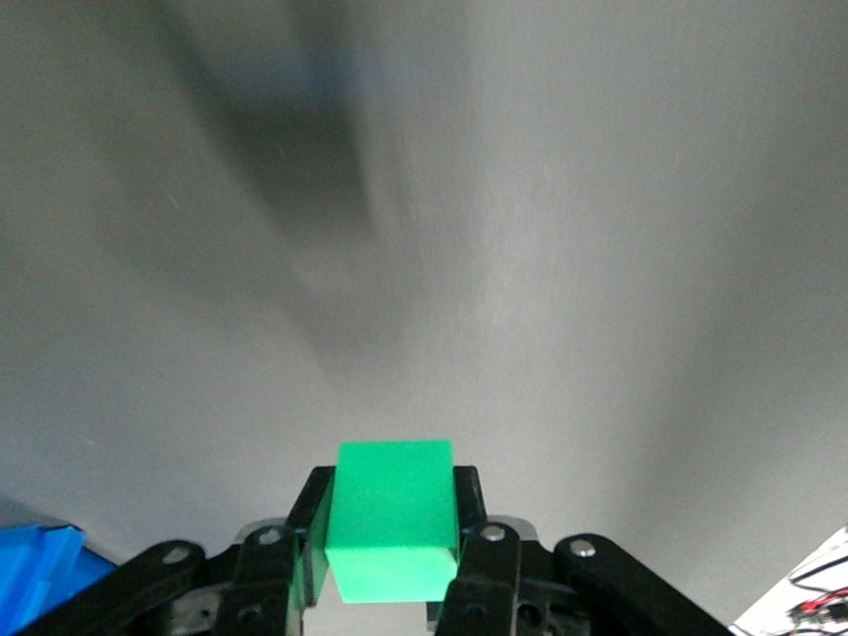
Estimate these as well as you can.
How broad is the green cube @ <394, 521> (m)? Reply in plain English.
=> A grasp on the green cube @ <394, 521> requires a jaw opening of about 0.034 metres.
